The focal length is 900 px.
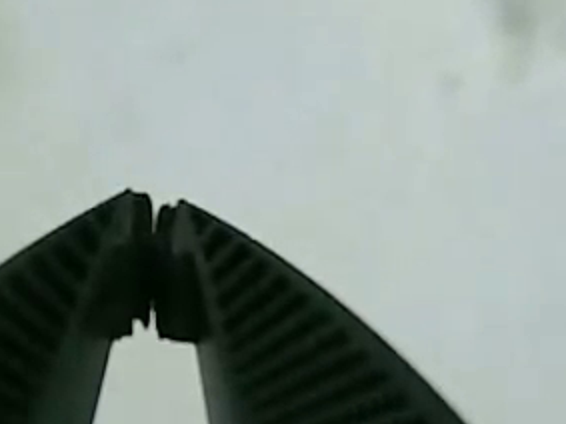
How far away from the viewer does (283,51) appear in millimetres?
174

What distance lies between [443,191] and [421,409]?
0.105 metres

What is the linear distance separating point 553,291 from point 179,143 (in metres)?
0.095

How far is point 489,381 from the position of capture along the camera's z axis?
0.217m

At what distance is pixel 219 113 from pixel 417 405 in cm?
9.0

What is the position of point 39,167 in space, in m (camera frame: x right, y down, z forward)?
(-0.046, -0.008, 0.167)

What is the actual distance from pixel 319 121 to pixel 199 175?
0.087 ft

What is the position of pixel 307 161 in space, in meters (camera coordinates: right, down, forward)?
(0.005, -0.010, 0.184)

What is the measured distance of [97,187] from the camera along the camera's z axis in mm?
171

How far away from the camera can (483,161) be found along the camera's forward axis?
19.7 cm

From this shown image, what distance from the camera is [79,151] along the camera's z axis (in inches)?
6.62

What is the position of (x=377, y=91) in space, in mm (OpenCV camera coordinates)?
(19, -25, 183)

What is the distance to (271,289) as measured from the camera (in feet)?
0.371

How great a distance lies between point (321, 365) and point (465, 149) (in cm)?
10.3

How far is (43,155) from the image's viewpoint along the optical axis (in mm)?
166

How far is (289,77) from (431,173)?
39 millimetres

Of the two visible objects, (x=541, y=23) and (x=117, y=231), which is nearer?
(x=117, y=231)

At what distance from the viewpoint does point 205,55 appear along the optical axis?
0.170 metres

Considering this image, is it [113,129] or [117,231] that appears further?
[113,129]

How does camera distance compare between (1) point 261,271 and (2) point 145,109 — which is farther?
(2) point 145,109

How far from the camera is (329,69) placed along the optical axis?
17.8 centimetres
